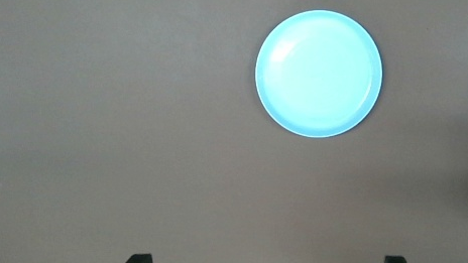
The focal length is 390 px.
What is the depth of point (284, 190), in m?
0.62
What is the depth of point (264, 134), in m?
0.61
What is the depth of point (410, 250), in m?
0.62
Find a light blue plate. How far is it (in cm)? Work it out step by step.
Position in the image: (320, 60)
Endpoints: (318, 10), (318, 137)
Span in pixels = 137 - 10 = 127 px
Physical span ≈ 18.7 cm
Depth = focal length · physical span / span in pixels = 390 · 18.7 / 127 = 57.4 cm
